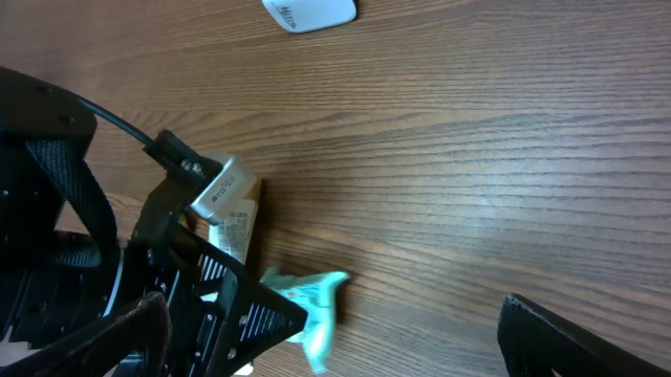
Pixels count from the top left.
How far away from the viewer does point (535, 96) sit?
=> 0.271m
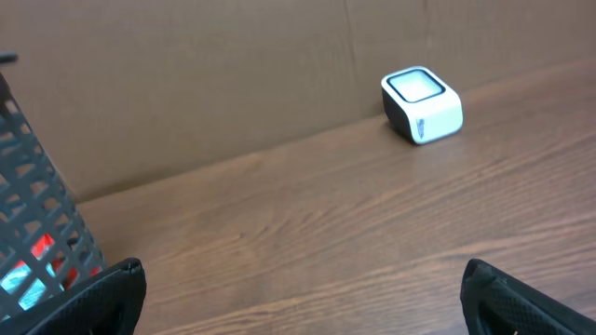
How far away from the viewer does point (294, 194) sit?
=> 0.464m
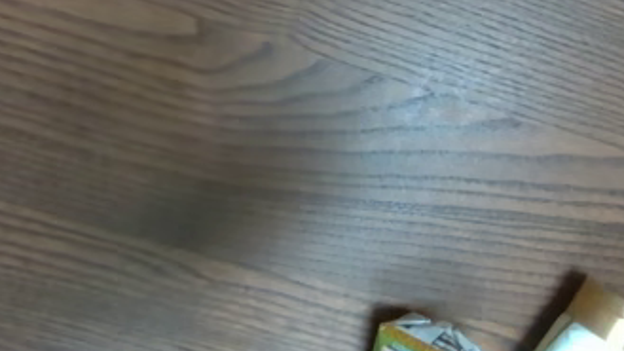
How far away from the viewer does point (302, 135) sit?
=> 0.344m
